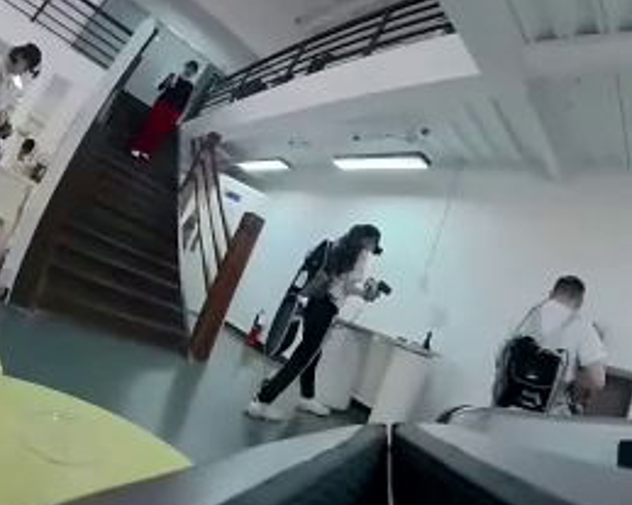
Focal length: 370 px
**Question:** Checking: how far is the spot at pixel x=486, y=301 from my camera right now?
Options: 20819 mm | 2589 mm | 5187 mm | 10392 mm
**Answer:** 2589 mm

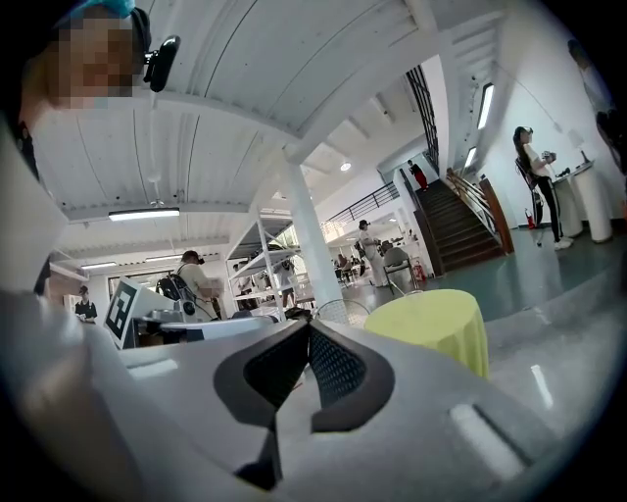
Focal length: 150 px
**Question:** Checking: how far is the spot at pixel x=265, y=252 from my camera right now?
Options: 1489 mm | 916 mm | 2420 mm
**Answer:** 1489 mm

